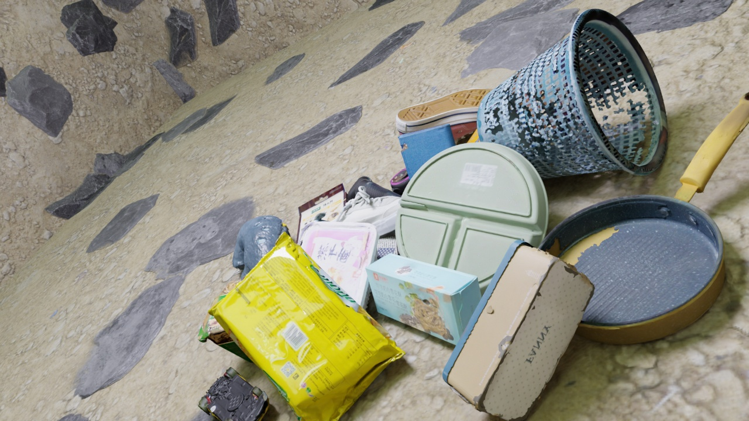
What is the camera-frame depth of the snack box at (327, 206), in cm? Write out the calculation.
Opposite edges: (343, 184), (296, 242)
True size across the view ≈ 14.5 cm
Size in the image = √((343 − 296)² + (242 − 184)²) = 75 px
Focal length ≈ 540 px
Distance from the camera = focal length × true size ÷ size in the image = 540 × 14.5 ÷ 75 = 104.4 cm
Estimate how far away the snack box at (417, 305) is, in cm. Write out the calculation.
Opposite edges: (366, 268), (473, 313)
True size across the view ≈ 15.1 cm
Size in the image = √((473 − 366)² + (313 − 268)²) = 116 px
Distance from the camera = focal length × true size ÷ size in the image = 540 × 15.1 ÷ 116 = 70.3 cm
